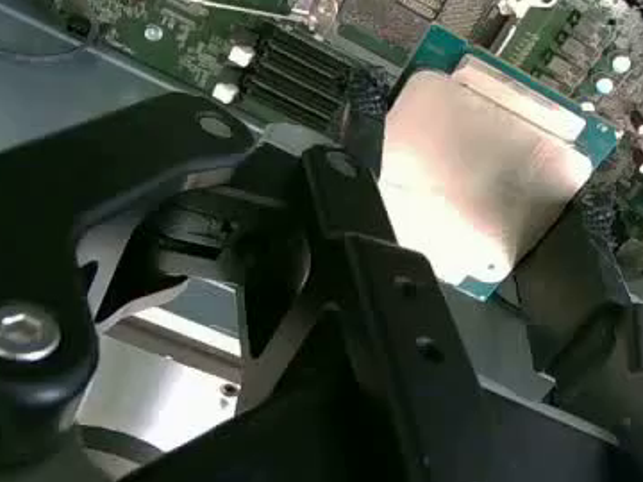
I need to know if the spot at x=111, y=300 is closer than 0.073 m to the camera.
no
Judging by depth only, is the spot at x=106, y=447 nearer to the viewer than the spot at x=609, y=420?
no
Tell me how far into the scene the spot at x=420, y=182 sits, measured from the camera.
Maybe 0.144 m.
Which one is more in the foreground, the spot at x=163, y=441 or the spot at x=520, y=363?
Should be the spot at x=520, y=363.
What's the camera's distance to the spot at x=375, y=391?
I'd estimate 0.073 m.
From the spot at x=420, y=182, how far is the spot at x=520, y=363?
Looks like 0.188 m.
